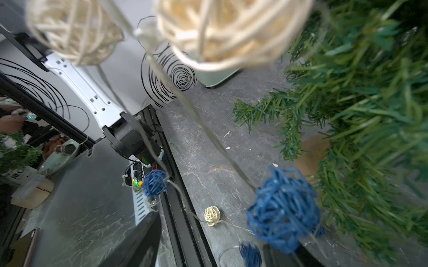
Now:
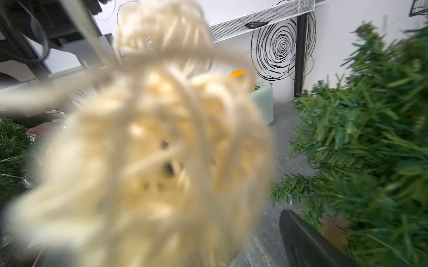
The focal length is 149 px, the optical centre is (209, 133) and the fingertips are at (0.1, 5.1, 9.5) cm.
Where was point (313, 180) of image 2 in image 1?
[291, 89]
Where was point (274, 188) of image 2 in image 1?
[248, 109]
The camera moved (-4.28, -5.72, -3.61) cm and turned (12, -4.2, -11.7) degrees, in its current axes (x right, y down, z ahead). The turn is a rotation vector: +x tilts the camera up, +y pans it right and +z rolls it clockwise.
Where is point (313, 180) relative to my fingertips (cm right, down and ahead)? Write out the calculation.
Same point in image 1: (291, 89)
Lens distortion: small, but non-square pixels can throw off triangulation
Estimated depth: about 22.8 cm
Right of the camera: about 15.9 cm
Down from the camera: about 6.8 cm
From the fingertips = (right, down, depth) - fingertips = (15.9, 6.8, 22.8) - (0.1, 5.1, 9.5) = (15.8, 1.7, 13.3) cm
Would closing now pinch that exact spot? no
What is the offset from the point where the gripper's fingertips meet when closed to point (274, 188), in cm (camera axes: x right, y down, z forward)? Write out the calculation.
Same point in image 1: (248, 109)
Lens distortion: small, but non-square pixels can throw off triangulation
Estimated depth: about 23.7 cm
Right of the camera: about 10.3 cm
Down from the camera: about 8.2 cm
From the fingertips = (right, down, depth) - fingertips = (10.3, 8.2, 23.7) - (0.1, 5.1, 9.5) = (10.2, 3.1, 14.2) cm
Would closing now pinch that exact spot? no
